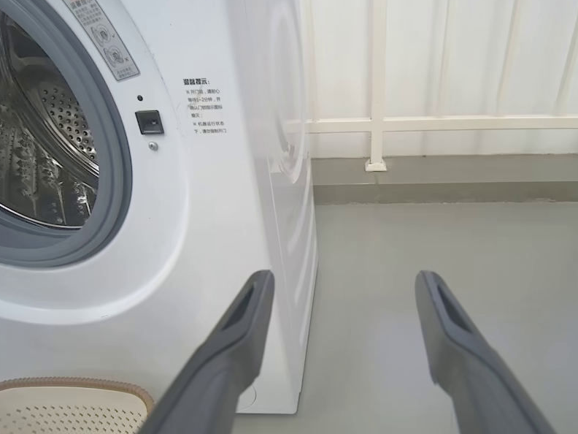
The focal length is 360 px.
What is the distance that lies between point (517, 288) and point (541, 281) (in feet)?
0.202

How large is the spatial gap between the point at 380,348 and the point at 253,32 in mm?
530

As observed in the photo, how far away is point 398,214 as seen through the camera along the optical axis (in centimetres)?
101.0

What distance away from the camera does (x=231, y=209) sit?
349mm

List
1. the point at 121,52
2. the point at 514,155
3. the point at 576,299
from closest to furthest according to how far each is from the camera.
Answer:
the point at 121,52
the point at 576,299
the point at 514,155

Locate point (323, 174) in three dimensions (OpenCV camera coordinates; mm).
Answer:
(108, -132, 1117)

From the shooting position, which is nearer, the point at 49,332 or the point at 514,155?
the point at 49,332

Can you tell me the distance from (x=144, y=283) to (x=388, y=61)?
889 mm

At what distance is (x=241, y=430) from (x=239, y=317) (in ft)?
1.722

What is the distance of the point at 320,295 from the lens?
0.755 metres

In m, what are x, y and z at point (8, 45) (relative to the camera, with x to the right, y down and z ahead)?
(-0.425, -0.260, 0.581)

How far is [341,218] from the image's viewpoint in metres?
1.029

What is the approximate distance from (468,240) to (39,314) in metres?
0.860

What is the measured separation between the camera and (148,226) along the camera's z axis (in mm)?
396

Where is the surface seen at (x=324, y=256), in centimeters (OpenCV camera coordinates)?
(8.7, 9.8, 87.5)

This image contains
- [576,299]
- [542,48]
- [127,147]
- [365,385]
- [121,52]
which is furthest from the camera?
[542,48]

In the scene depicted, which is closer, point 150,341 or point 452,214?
point 150,341

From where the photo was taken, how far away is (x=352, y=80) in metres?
1.023

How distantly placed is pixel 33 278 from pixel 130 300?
12.7 cm

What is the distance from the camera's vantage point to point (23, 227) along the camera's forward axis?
0.484 meters

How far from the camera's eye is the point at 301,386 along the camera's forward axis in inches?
22.68

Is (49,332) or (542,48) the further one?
(542,48)

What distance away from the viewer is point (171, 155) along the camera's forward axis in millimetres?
348
